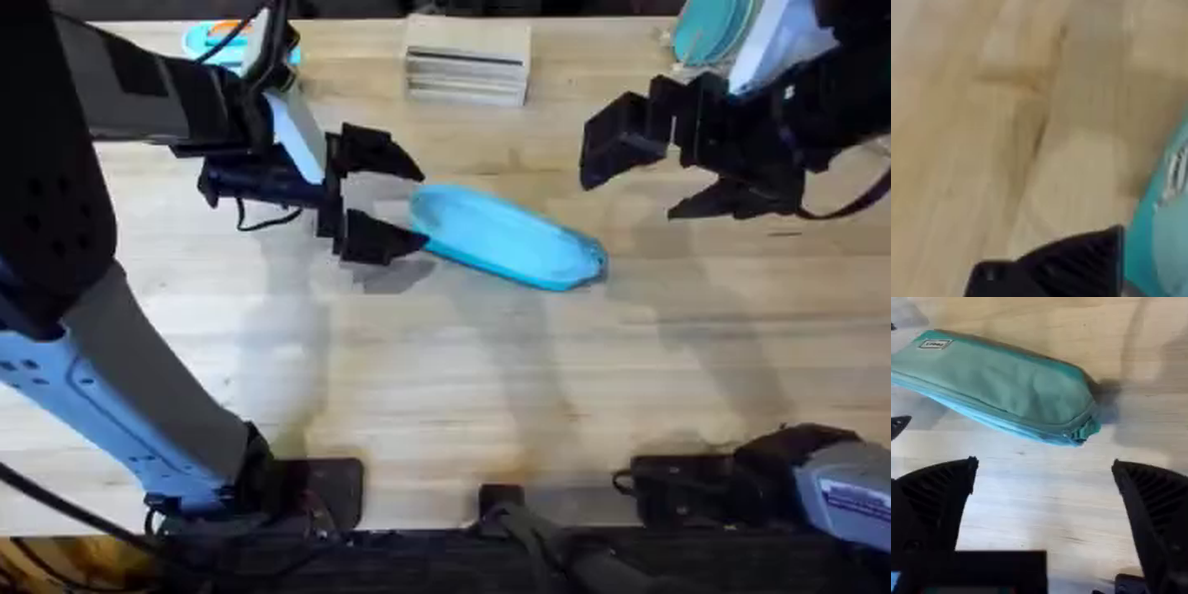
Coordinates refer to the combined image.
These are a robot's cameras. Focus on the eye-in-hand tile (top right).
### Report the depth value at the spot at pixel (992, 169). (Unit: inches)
The depth is 11 inches.

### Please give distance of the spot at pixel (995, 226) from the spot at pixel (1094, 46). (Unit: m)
About 0.14 metres apart.

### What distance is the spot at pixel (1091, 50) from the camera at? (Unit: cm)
The spot at pixel (1091, 50) sits about 35 centimetres away.

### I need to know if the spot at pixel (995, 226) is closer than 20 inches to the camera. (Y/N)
Y

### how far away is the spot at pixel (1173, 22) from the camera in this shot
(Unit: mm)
Roughly 376 millimetres.

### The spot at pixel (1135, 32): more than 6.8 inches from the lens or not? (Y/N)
Y

